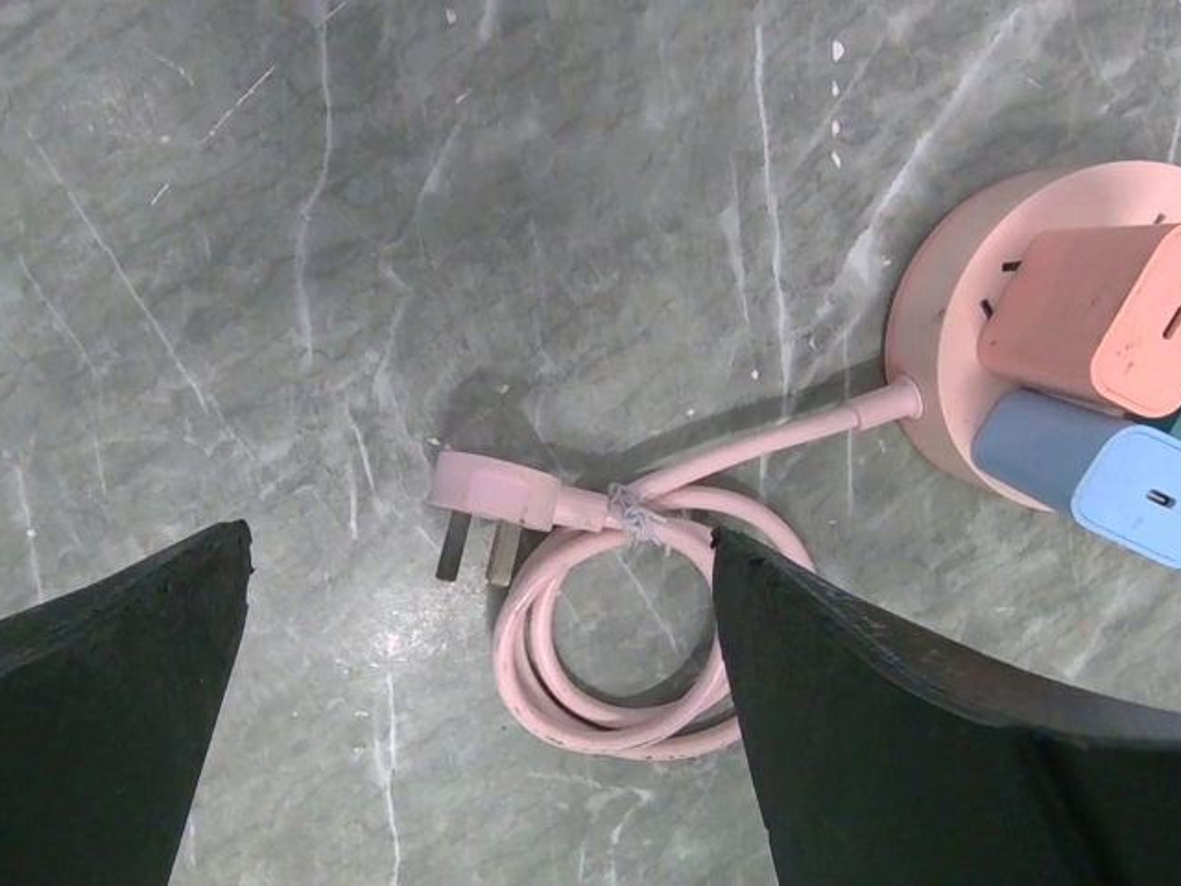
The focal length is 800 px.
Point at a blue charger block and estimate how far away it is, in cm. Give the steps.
Pixel: (1150, 493)
Opposite edges: (1084, 526), (1135, 424)
Span in the image = sqrt((1135 - 1084)^2 + (526 - 424)^2) = 114 px
True span: about 2.6 cm
Distance = focal length * true span / span in the image = 800 * 2.6 / 114 = 18.2 cm
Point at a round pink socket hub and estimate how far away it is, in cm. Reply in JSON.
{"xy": [1135, 192], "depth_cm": 21.5}
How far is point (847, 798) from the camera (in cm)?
9.0
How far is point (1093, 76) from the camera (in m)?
0.24
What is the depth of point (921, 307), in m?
0.23
